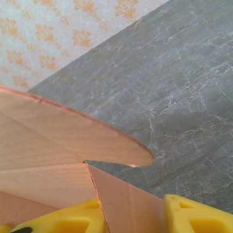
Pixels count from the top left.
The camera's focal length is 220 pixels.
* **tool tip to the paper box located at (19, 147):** 2.1 inches.
